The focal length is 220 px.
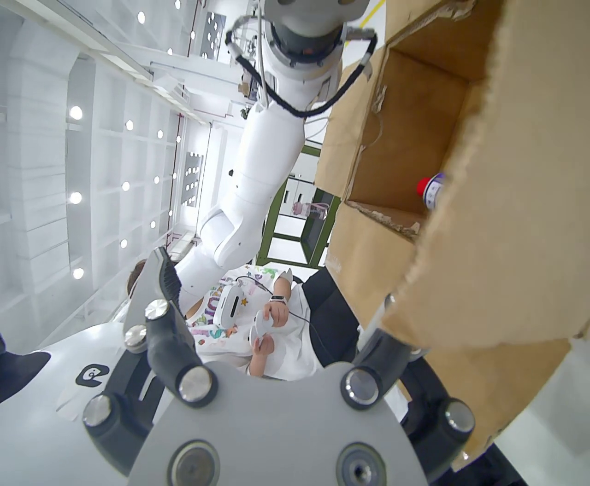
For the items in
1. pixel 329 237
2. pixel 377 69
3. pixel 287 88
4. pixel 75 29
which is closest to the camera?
pixel 287 88

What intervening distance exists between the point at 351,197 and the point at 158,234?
25.906 ft

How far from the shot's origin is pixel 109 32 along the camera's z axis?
12.610 ft

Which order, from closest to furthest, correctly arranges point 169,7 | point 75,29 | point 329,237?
point 329,237 < point 75,29 < point 169,7

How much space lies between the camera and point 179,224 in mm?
7489

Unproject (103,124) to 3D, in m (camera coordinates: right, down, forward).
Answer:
(-4.040, -2.455, 4.576)

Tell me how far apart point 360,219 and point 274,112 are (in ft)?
0.560

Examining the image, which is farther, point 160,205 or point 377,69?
point 160,205

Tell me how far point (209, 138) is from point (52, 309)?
598.0cm

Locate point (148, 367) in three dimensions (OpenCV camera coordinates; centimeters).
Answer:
(-5.1, 4.9, 7.8)

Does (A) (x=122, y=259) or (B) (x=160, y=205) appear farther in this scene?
(B) (x=160, y=205)

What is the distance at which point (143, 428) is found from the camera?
0.061 m

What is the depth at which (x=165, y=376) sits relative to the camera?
0.202 feet

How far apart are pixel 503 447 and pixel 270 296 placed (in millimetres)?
789

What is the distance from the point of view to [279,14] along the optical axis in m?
0.137

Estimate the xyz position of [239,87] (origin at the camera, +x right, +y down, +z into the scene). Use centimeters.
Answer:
(-119.0, -364.6, 526.1)

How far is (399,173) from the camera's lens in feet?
1.195

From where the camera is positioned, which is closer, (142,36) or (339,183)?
(339,183)

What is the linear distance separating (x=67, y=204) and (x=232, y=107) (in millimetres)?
4929

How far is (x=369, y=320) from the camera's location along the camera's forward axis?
0.794ft

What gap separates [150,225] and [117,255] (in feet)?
4.409

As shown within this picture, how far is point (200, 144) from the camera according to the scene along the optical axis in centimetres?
721.8

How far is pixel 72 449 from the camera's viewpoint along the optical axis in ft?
0.598
